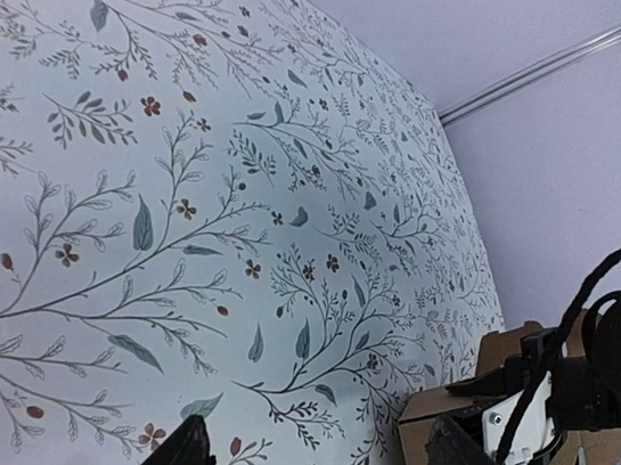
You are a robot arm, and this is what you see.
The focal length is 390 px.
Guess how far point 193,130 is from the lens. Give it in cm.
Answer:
27.0 centimetres from the camera.
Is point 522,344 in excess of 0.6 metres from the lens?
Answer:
No
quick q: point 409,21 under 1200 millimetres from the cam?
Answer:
Yes
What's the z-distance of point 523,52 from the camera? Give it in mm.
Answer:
717 millimetres or so.
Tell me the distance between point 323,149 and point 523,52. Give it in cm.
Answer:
The distance is about 64.4 centimetres.
